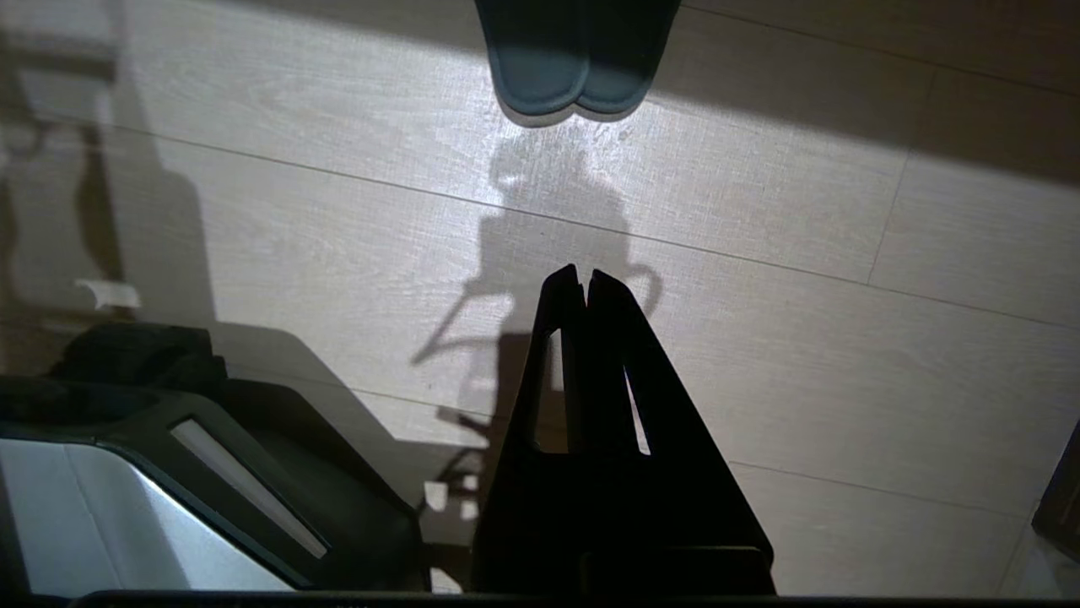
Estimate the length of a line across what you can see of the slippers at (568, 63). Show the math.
Real span ~ 13.9 cm
Opposite edges: (488, 63), (659, 63)
Span in pixels = 659 - 488 = 171 px
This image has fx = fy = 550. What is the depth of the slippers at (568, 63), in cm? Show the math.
Depth = focal length * real span / span in pixels = 550 * 13.9 / 171 = 44.7 cm
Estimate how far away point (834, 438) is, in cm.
53.3
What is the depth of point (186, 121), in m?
0.469
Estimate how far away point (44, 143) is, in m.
0.472
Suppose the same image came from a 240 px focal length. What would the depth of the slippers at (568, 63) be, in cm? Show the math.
Depth = focal length * real span / span in pixels = 240 * 13.9 / 171 = 19.5 cm
